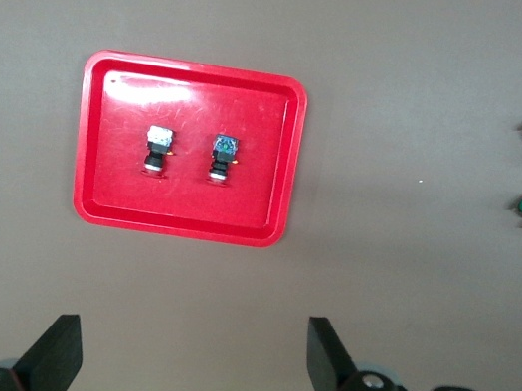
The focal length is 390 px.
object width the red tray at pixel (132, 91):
329 mm
